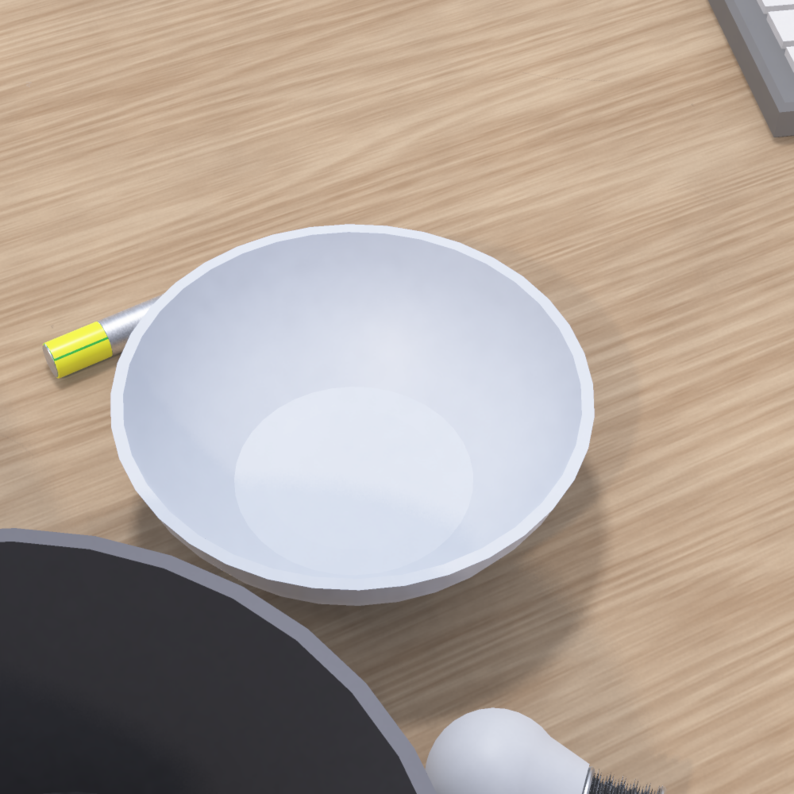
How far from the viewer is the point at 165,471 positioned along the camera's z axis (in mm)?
401

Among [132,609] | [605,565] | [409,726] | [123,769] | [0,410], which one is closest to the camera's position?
[132,609]

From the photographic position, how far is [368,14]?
22.00 inches

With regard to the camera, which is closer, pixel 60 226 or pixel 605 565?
pixel 605 565

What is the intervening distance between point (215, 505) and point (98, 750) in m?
0.080

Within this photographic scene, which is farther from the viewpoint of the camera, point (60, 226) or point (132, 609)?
point (60, 226)

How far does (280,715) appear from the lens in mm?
305

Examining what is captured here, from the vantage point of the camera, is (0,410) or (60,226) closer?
(0,410)

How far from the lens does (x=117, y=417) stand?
0.388 meters

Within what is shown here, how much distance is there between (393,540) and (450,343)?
0.196 feet

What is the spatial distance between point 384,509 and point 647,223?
13.7 centimetres

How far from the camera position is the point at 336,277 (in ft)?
1.435

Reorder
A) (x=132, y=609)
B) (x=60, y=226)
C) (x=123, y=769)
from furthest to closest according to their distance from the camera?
(x=60, y=226) → (x=123, y=769) → (x=132, y=609)

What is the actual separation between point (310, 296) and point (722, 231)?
134 millimetres

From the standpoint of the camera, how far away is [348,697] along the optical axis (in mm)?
277

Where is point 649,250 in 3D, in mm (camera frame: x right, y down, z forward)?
(75, -44, 484)

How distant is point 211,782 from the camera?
13.53 inches

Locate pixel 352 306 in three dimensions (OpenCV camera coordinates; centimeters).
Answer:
(-1.2, -2.5, 44.0)

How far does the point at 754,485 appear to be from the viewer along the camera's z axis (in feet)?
1.399

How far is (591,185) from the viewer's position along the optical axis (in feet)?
1.649

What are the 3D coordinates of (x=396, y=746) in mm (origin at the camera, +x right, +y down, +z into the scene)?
(0, 58, 269)

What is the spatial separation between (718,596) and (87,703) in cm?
16.0

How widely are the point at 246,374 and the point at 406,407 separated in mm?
44
